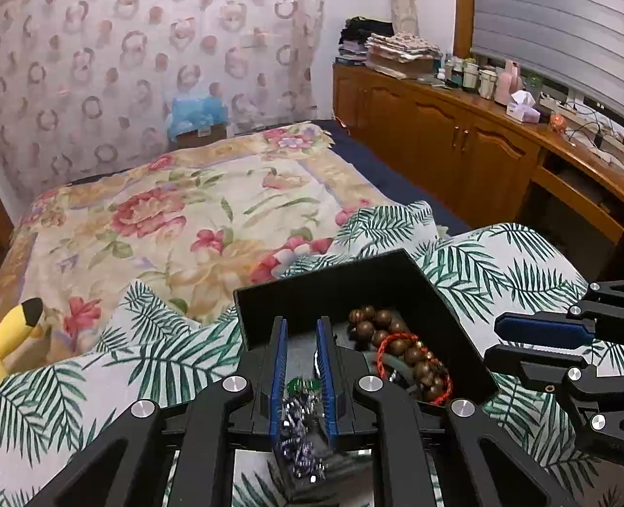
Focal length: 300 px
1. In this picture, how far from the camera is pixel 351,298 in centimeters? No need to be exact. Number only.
22
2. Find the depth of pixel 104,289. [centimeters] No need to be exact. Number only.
60
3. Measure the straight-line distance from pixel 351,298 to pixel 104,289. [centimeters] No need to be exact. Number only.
65
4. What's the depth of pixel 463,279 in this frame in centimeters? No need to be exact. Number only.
27
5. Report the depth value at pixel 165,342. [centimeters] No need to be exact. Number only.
21
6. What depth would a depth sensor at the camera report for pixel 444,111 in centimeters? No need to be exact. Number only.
122
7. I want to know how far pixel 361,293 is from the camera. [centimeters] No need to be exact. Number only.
22
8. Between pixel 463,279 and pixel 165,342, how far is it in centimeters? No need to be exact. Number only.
28
